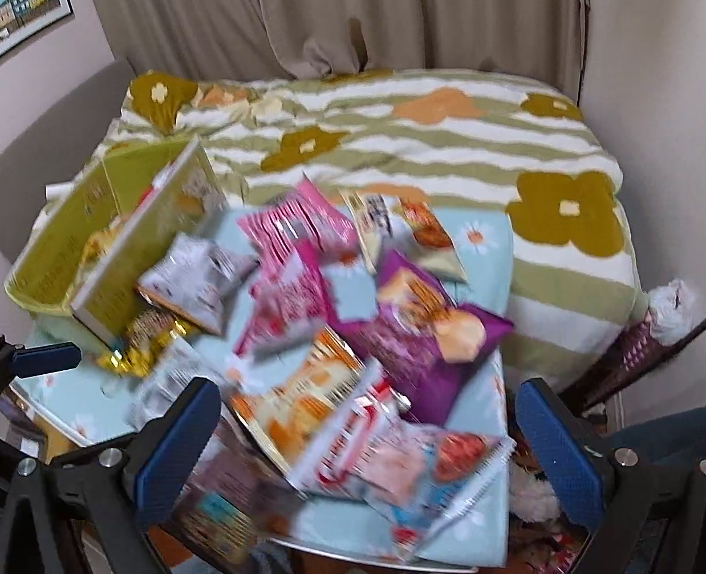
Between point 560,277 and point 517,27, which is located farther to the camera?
point 517,27

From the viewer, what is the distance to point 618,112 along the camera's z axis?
0.757 m

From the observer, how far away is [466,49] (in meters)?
1.068

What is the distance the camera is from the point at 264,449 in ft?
0.814

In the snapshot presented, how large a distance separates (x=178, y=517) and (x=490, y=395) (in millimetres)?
224

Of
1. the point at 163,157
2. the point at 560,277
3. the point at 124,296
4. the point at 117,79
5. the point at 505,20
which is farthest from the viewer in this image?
the point at 117,79

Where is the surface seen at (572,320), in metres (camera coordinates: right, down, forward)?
(0.368, 0.059, 0.505)

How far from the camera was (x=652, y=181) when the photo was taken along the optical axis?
628 mm

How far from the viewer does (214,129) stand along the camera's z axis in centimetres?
104.9

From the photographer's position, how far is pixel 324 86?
1062 millimetres

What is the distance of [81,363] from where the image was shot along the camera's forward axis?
1.195ft

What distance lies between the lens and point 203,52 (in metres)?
1.185

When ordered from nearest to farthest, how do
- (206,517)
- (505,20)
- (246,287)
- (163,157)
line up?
(206,517) < (246,287) < (163,157) < (505,20)

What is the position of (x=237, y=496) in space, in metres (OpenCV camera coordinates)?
(-0.074, 0.133, 0.185)

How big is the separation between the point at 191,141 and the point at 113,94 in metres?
1.300

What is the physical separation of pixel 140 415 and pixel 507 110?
1055 mm

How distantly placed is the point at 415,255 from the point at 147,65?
67.13 inches

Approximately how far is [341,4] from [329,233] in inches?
46.89

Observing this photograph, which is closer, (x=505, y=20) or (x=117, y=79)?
(x=505, y=20)

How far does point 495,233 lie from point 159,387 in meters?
0.374

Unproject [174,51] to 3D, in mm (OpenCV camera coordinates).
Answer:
(-829, -1056, 1167)

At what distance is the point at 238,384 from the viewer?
0.316 meters

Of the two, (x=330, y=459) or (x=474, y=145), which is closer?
(x=330, y=459)
